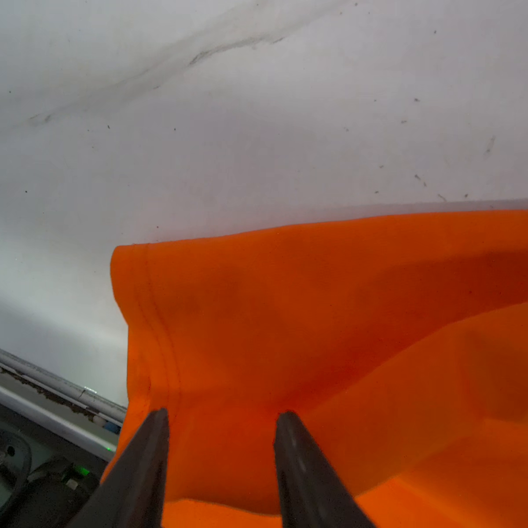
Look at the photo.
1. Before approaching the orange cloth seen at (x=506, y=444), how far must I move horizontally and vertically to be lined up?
Move the gripper 0.112 meters right and 0.027 meters down.
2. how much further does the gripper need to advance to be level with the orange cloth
0.012 meters or so.
